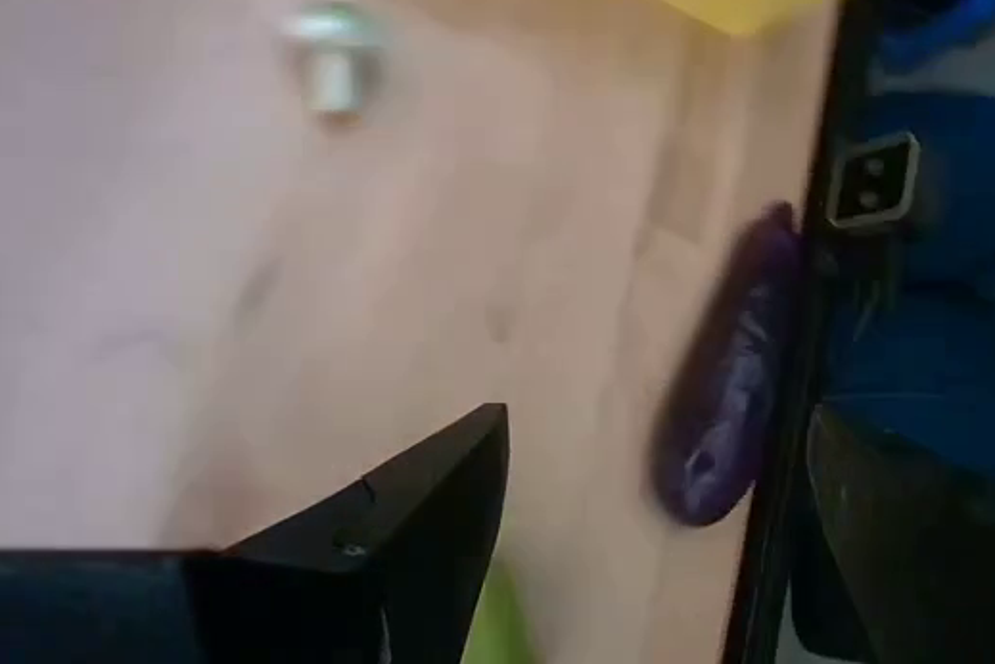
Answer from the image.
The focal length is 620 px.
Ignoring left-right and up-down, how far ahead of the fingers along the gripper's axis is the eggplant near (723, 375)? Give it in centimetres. It's 16 cm.
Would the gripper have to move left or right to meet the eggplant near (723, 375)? Right, judging by the image.
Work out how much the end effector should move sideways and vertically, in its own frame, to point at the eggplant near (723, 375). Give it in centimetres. It's 5 cm right and 6 cm down.
